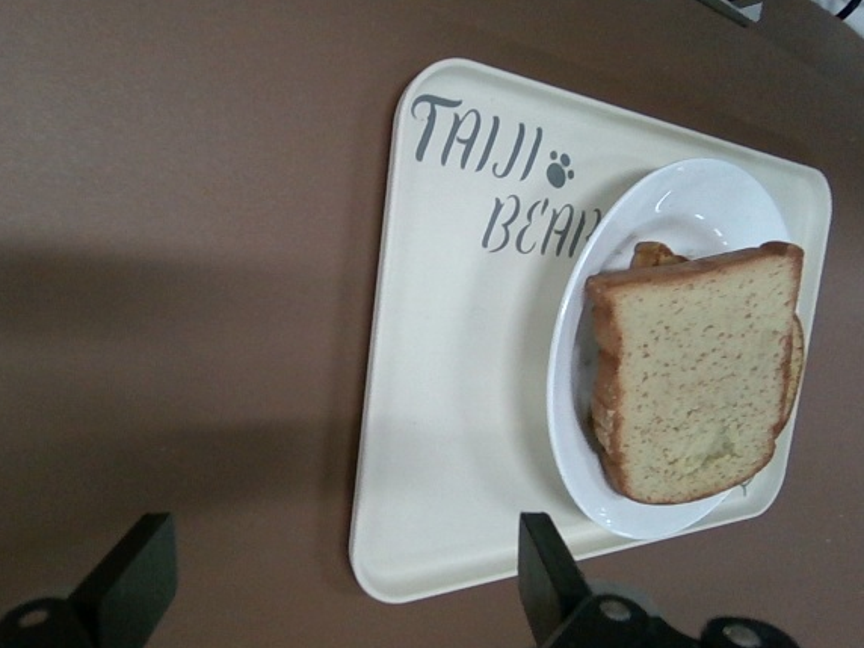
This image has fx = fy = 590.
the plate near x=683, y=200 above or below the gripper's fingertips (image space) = above
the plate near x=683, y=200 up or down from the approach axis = up
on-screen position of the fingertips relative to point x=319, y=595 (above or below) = above
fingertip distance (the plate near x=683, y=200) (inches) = 10.9
